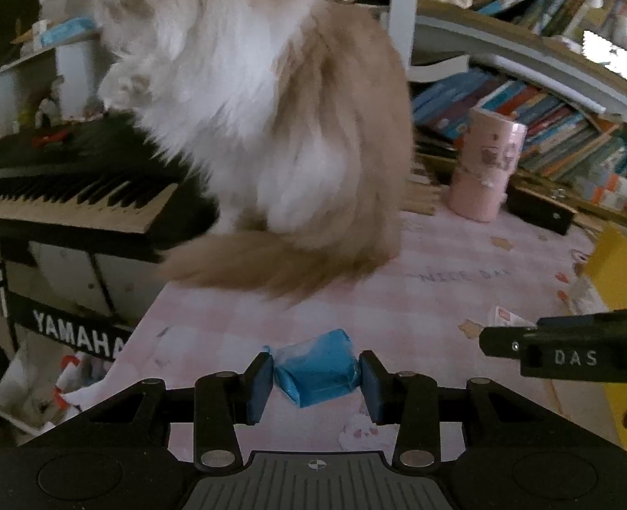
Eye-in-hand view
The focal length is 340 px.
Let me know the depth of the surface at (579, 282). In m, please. 0.307 meters
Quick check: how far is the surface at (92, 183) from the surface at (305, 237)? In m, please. 0.405 meters
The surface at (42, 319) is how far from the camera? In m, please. 0.747 meters
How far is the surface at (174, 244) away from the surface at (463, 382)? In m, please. 0.319 meters
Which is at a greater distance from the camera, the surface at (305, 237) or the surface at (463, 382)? the surface at (305, 237)
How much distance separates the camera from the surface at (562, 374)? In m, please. 0.096 meters
